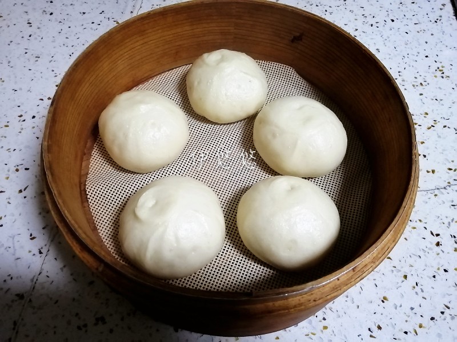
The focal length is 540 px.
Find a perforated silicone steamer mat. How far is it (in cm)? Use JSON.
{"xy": [232, 182], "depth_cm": 47.4}
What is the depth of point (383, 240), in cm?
37.8
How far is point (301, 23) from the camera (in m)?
0.485
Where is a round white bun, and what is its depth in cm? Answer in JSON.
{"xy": [172, 227], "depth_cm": 40.7}
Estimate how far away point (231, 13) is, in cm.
49.2
